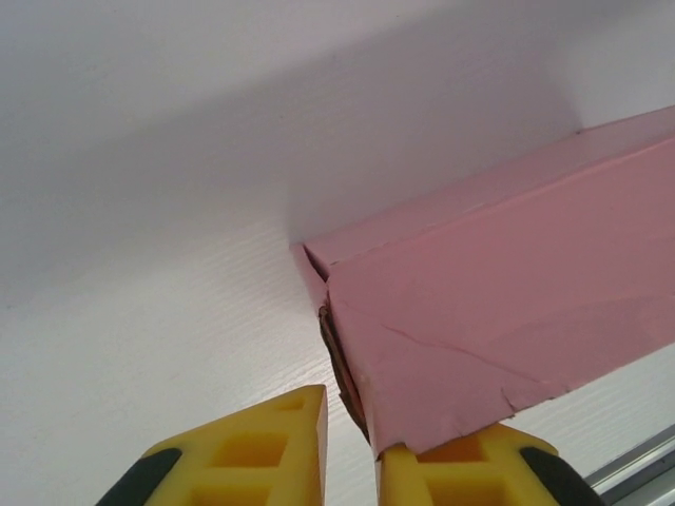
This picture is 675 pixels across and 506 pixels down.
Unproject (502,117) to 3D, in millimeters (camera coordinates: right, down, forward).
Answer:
(78, -62, 189)

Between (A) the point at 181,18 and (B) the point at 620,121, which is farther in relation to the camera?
(B) the point at 620,121

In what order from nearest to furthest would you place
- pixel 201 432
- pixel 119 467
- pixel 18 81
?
pixel 201 432, pixel 18 81, pixel 119 467

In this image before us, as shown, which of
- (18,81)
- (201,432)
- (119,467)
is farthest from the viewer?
(119,467)

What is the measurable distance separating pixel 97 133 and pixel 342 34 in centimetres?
10.7

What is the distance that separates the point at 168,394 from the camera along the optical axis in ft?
0.594

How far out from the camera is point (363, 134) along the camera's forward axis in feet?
0.588

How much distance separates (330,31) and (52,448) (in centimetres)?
21.3

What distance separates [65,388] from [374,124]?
173 mm

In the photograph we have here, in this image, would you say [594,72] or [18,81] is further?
[594,72]

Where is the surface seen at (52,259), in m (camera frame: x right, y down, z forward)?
(-0.113, 0.003, 0.165)

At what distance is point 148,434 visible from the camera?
182mm

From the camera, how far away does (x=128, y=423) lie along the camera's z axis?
180 millimetres

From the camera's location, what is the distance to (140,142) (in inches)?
6.47

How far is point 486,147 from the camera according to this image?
19.0 cm

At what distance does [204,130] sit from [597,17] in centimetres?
18.6

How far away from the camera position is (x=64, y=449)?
0.177 m

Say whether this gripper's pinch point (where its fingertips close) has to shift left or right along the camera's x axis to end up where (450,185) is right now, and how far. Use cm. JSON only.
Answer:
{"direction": "right", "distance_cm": 5.2}

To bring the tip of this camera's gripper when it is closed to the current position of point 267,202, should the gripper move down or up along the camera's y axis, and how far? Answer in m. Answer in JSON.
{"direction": "up", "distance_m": 0.056}

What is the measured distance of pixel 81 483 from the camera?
7.09 inches

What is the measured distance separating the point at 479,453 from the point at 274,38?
164 millimetres

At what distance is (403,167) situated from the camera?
0.604ft

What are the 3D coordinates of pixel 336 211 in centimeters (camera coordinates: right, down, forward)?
(0.1, -1.8, 18.2)

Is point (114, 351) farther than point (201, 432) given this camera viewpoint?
Yes

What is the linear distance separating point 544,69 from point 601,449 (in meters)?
0.205

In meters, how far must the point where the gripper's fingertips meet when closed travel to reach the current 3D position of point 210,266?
0.103

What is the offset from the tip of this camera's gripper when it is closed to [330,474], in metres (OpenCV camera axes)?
(-0.004, 0.074, 0.108)
